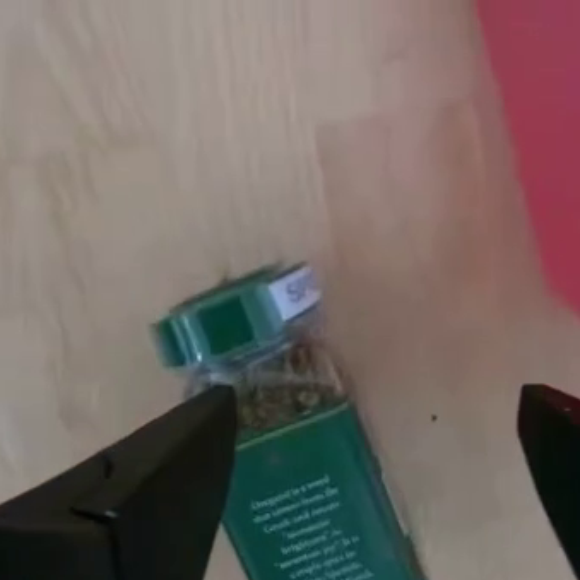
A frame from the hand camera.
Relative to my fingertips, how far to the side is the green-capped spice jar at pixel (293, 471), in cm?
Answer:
1.8 to the left
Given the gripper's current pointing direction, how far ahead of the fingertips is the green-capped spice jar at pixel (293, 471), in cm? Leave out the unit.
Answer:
1.4
